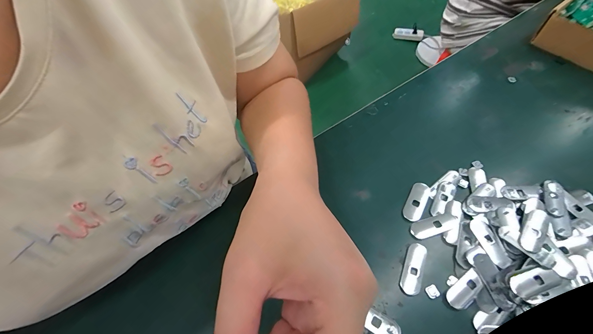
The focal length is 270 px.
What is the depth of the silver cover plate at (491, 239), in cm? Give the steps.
Edge pixels: (473, 218), (507, 267)
Actual size ≈ 5.9 cm
Apparent size = √((507 - 473)² + (267 - 218)²) = 60 px
Distance from the camera = focal length × actual size / apparent size = 270 × 5.9 / 60 = 26.6 cm
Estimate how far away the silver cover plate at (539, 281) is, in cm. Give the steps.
Edge pixels: (511, 290), (556, 273)
Actual size ≈ 4.3 cm
Apparent size = √((556 - 511)² + (290 - 273)²) = 48 px
Distance from the camera = focal length × actual size / apparent size = 270 × 4.3 / 48 = 24.2 cm
